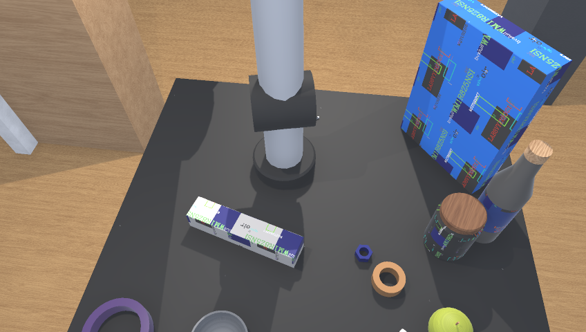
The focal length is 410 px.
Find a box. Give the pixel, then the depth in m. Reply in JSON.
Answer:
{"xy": [246, 231], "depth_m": 0.704}

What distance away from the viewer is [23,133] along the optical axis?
5.929ft

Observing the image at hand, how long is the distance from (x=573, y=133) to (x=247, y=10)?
6.088 feet

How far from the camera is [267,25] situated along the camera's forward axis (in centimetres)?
55.7

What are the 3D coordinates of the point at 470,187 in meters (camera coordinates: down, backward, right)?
(0.040, -0.782, 0.335)

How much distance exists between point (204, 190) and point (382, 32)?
1.896m

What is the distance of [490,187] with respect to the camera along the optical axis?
64.5cm

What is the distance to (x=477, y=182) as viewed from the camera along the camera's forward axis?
76.0 cm

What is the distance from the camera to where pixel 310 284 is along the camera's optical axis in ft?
2.260

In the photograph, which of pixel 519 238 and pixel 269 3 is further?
pixel 519 238

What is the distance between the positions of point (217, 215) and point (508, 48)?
522 millimetres

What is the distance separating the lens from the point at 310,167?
0.790 meters

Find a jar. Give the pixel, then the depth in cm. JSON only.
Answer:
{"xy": [455, 226], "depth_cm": 63.0}

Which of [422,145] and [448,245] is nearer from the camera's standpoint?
[448,245]

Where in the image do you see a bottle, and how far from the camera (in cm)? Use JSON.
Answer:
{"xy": [511, 189], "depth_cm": 61.1}

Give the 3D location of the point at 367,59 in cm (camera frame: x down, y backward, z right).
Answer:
(-57.5, -223.4, 40.4)

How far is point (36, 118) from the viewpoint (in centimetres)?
175.6

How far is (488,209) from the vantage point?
0.661 metres

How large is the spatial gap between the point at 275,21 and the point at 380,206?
397 millimetres

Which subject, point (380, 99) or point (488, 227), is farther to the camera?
point (380, 99)
